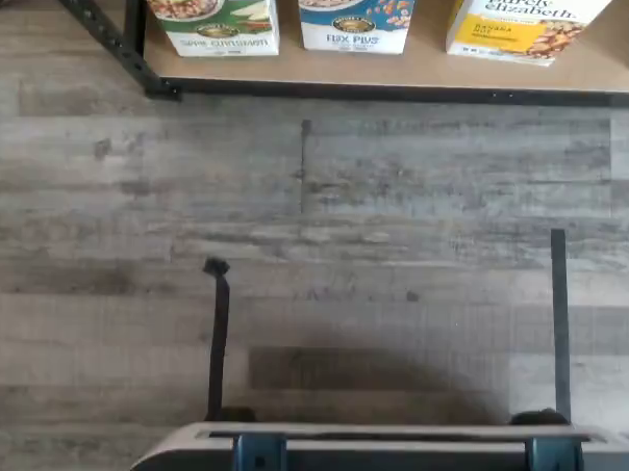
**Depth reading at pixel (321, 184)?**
Pixel (321, 184) is at a depth of 868 millimeters.

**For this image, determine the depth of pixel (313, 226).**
Pixel (313, 226) appears at a camera distance of 864 millimeters.

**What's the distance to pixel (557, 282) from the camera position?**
The distance from the camera to pixel (557, 282) is 842 millimeters.

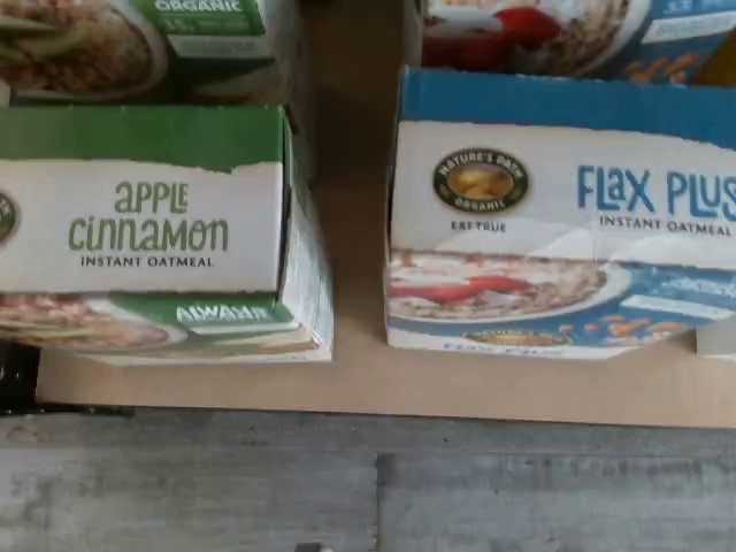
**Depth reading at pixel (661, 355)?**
Pixel (661, 355) is at a depth of 408 millimeters.

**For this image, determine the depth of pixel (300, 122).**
Pixel (300, 122) appears at a camera distance of 349 millimeters.

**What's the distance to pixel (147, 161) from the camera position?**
The distance from the camera to pixel (147, 161) is 218 millimeters.

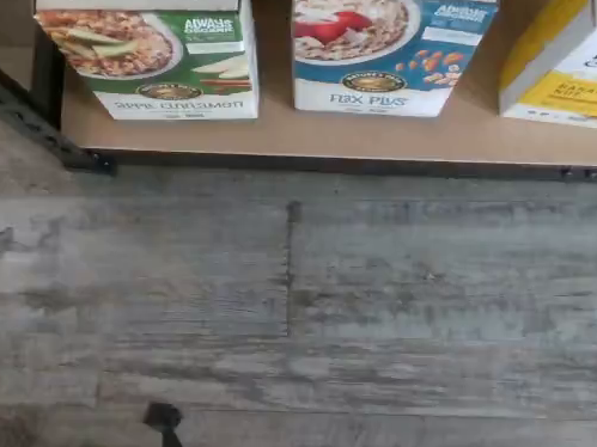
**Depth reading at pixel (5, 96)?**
Pixel (5, 96) is at a depth of 474 millimeters.

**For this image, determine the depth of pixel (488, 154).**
Pixel (488, 154) appears at a camera distance of 633 millimeters.

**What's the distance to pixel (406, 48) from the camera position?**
The distance from the camera to pixel (406, 48) is 499 millimeters.

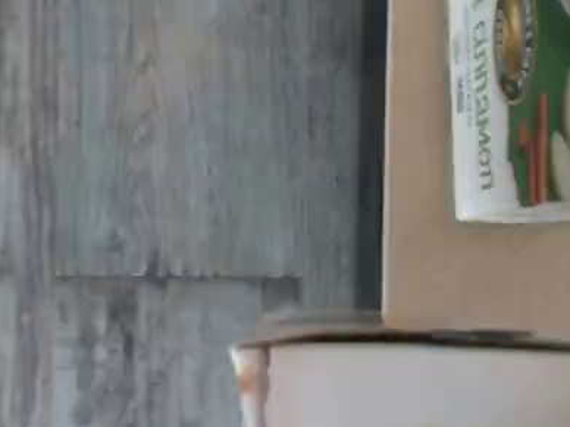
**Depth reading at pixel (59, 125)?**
Pixel (59, 125) is at a depth of 467 millimeters.

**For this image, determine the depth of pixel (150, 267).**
Pixel (150, 267) appears at a camera distance of 466 millimeters.

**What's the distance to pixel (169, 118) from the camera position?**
The distance from the camera to pixel (169, 118) is 474 millimeters.

